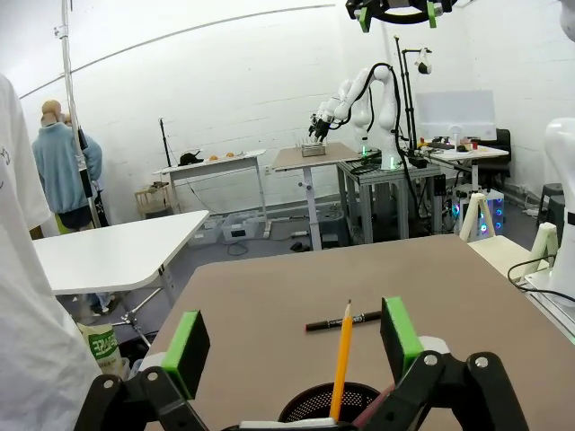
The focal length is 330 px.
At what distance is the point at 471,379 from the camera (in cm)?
8.3

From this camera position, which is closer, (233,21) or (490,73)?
(490,73)

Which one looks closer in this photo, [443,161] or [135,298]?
[443,161]

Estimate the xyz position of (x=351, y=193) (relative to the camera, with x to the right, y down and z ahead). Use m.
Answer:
(0.524, -0.244, 2.715)

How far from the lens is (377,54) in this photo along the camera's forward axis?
12.382 ft

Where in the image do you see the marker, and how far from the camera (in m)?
(323, 325), 0.453 m

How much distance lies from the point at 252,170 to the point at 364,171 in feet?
7.190

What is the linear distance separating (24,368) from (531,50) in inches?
159.79

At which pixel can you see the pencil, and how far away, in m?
[341, 360], 0.232 m

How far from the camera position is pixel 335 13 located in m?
3.614

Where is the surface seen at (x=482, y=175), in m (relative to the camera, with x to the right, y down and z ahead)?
(2.020, -0.493, 2.995)

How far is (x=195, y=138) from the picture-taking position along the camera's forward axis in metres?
4.099

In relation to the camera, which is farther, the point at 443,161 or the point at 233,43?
the point at 233,43

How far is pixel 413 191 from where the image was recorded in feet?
7.237

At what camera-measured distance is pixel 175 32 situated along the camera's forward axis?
3.636 m

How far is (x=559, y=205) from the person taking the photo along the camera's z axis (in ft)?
6.379

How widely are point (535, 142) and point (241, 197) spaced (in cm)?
369.3

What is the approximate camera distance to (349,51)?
3.770 metres

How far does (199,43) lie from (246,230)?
2519 mm
